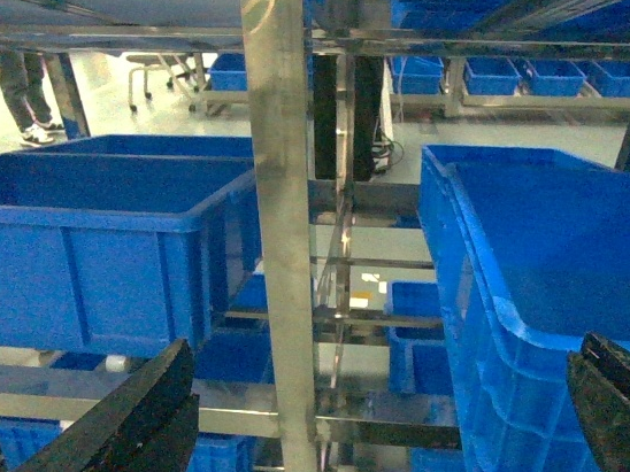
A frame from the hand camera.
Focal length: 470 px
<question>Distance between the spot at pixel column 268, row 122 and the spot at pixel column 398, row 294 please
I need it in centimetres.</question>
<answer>99.1 centimetres</answer>
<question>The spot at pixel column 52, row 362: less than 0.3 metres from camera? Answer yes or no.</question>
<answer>no</answer>
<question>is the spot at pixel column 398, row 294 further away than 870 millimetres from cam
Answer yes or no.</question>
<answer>yes</answer>
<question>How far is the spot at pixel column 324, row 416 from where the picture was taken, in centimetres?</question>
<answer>45.8 centimetres</answer>
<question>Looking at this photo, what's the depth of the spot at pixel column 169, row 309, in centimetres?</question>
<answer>50.3 centimetres</answer>
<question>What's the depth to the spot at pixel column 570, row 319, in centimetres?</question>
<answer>58.4 centimetres</answer>
